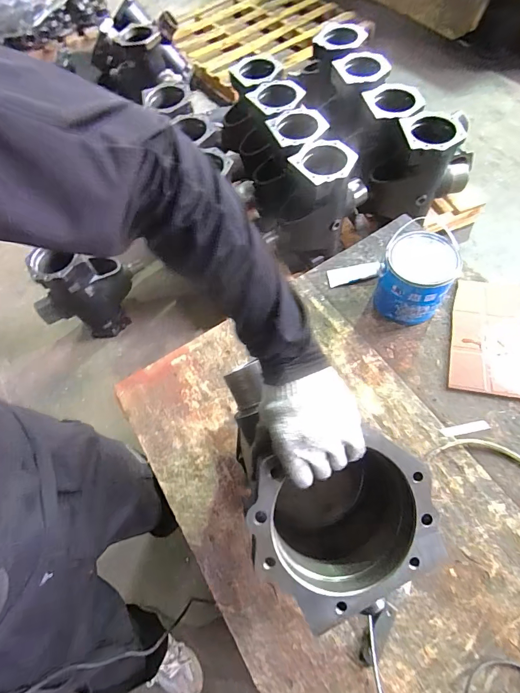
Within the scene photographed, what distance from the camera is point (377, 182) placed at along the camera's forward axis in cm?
125.3

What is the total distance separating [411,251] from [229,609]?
2.647 feet

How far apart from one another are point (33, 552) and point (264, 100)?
1.499 metres

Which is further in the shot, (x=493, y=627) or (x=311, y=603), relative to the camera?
(x=493, y=627)

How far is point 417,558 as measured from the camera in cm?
36.9

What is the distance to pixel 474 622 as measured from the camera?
64.1 centimetres

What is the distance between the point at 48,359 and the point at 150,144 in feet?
5.150

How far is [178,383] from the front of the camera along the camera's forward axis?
892 mm

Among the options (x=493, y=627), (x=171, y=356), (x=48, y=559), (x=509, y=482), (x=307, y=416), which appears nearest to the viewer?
(x=307, y=416)

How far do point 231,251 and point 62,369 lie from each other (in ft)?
4.971

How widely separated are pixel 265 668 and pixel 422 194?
4.525 feet

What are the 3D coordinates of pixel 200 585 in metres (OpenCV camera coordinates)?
(-0.181, 0.731, 1.113)

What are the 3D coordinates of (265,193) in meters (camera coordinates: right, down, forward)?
(0.022, -0.561, 1.335)

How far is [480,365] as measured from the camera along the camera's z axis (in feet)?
2.693

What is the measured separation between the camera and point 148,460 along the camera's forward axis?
31.71 inches

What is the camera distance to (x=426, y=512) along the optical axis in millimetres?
371

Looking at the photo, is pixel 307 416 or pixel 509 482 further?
pixel 509 482

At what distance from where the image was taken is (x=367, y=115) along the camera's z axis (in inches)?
50.50

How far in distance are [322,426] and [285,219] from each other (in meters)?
1.059

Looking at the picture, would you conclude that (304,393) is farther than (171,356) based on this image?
No

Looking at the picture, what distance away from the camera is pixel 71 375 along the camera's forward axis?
1.556 m

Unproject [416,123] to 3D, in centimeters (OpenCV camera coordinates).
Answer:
(49.8, -71.2, 116.1)

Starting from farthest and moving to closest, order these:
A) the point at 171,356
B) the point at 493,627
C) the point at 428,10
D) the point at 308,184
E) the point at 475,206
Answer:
the point at 428,10 → the point at 475,206 → the point at 308,184 → the point at 171,356 → the point at 493,627
